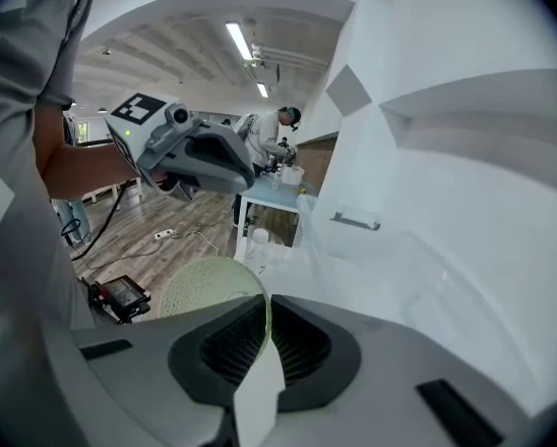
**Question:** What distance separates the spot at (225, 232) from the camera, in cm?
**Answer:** Around 200.7 centimeters.

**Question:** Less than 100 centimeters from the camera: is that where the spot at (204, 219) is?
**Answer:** No.

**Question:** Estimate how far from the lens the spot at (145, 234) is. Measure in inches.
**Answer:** That's 60.1 inches.

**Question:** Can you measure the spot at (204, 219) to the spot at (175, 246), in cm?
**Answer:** Looks like 72.8 centimeters.

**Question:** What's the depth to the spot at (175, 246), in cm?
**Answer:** It's roughly 151.8 centimeters from the lens.

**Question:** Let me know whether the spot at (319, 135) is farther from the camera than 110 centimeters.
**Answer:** Yes.

